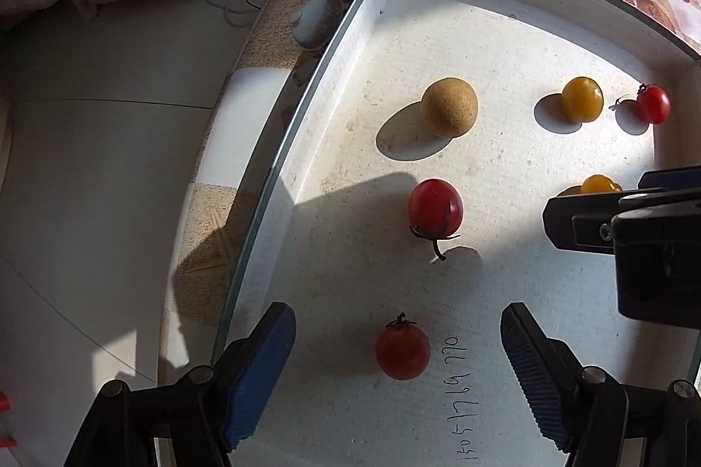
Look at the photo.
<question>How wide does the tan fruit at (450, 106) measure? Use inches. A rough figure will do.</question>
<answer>1 inch</answer>
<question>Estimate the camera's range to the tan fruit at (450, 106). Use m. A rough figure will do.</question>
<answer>0.13 metres</answer>
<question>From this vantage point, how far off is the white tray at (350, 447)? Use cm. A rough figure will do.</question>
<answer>13 centimetres</answer>
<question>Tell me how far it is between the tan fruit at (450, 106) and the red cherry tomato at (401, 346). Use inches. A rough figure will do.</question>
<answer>4 inches</answer>
